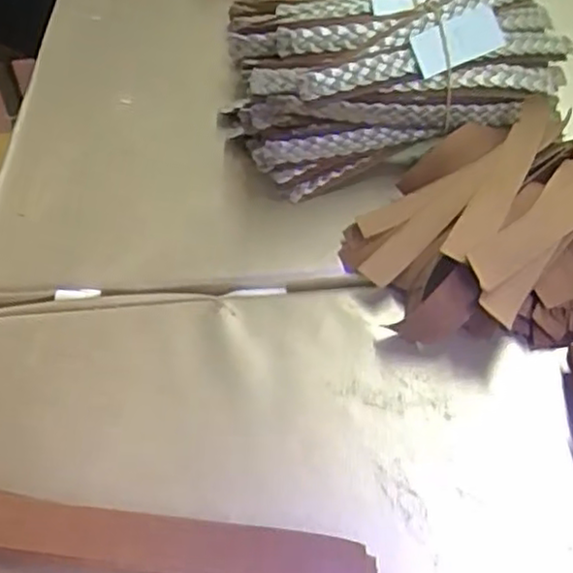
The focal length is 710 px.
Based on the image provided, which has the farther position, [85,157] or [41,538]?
[85,157]

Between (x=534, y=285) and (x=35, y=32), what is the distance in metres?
0.684

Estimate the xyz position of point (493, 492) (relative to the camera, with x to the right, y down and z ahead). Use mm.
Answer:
(84, 84, 290)

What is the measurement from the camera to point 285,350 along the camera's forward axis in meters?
0.339

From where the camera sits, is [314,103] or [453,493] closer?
[453,493]

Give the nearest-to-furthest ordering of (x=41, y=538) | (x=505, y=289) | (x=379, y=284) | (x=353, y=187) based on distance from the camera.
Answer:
(x=41, y=538) → (x=505, y=289) → (x=379, y=284) → (x=353, y=187)

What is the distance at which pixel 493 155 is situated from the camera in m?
0.363

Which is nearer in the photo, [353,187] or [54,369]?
[54,369]

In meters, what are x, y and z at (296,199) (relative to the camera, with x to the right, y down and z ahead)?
(0.006, -0.050, 0.405)

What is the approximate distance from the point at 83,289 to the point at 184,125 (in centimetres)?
13.1

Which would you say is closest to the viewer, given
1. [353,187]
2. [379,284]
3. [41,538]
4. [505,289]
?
[41,538]

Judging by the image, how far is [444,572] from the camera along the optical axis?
271 mm

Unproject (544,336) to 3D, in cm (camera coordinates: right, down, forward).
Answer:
(11.9, 2.3, 32.7)

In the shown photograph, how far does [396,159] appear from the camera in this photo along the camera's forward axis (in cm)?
40.4

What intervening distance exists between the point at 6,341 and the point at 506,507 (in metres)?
0.246

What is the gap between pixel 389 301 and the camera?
35.3 cm

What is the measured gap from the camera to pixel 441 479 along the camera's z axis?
0.295 metres

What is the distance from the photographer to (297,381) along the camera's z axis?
0.328 metres

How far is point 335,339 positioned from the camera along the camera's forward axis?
341 millimetres

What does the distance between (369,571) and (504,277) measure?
13.9 cm

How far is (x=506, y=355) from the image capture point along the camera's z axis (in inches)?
12.89

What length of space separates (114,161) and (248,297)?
0.450 feet

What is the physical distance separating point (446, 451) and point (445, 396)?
0.027 metres
